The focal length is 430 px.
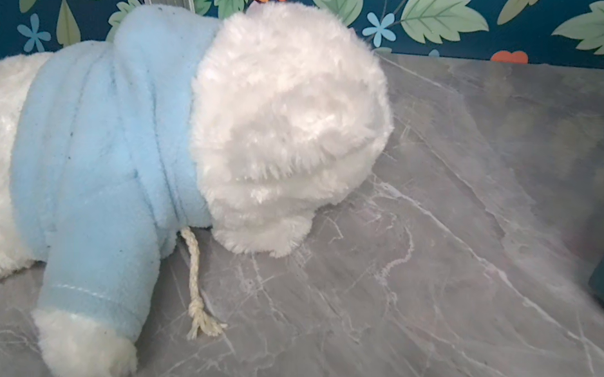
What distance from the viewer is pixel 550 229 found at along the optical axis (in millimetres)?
250

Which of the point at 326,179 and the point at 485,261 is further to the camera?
the point at 485,261

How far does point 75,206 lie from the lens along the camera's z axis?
177 millimetres

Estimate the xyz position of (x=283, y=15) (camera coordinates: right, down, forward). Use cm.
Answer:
(-0.9, -7.2, 19.2)

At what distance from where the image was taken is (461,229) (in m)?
0.251

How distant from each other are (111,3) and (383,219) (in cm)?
32.5

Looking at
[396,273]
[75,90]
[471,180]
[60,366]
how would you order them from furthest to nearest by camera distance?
1. [471,180]
2. [396,273]
3. [75,90]
4. [60,366]

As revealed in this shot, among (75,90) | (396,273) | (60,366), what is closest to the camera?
(60,366)

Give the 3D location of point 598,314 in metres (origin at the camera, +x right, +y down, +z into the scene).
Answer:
(0.142, 0.057, 0.211)

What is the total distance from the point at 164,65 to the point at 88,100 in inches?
1.40

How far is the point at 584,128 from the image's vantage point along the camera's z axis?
320mm

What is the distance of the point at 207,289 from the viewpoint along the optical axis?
0.224 m

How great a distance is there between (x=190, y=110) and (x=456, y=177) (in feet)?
0.597

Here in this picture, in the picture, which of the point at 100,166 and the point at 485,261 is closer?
the point at 100,166

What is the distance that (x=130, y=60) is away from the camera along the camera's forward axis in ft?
0.601

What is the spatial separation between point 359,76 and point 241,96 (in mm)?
49

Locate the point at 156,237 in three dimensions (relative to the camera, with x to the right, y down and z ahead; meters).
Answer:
(-0.065, 0.021, 0.188)

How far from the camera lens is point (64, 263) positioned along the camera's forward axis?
0.170m

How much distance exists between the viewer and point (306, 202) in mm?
188

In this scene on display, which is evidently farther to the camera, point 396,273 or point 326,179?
point 396,273

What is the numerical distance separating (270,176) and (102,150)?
7.4 cm

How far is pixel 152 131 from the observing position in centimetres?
18.1
